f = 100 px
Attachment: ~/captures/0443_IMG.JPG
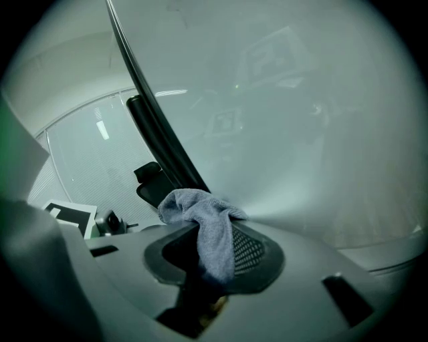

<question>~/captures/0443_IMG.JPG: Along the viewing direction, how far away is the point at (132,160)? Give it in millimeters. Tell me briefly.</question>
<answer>The point at (132,160) sits about 978 mm away.</answer>
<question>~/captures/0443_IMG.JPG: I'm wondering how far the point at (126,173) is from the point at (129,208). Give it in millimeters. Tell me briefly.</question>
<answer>Close to 387 mm.</answer>
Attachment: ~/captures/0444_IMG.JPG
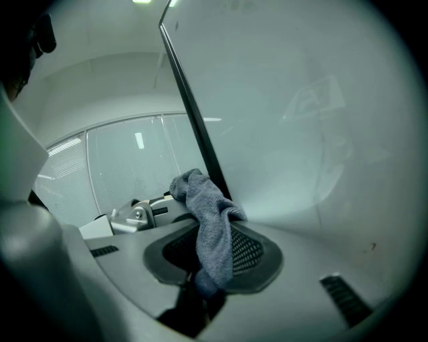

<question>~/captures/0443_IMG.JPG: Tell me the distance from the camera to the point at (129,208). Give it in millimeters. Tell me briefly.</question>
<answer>Its depth is about 865 mm.</answer>
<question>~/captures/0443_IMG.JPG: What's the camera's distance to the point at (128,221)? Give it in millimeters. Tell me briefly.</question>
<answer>Looks like 830 mm.</answer>
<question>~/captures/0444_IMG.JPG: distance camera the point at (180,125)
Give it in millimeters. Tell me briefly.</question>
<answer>It's roughly 1428 mm from the lens.</answer>
